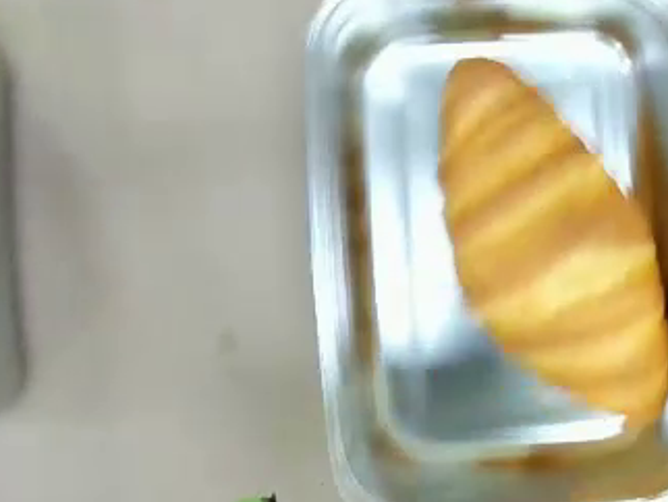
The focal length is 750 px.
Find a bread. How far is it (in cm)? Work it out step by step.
Position in the image: (550, 243)
Opposite edges: (517, 77), (585, 404)
Size in pixels = √((585 - 517)² + (404 - 77)²) = 334 px
True size ≈ 11.7 cm
Distance = focal length × true size / size in pixels = 750 × 11.7 / 334 = 26.3 cm
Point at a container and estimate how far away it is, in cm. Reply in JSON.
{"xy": [444, 436], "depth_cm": 28.9}
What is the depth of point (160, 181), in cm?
28.5
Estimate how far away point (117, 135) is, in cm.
28.3
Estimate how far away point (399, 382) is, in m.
0.289
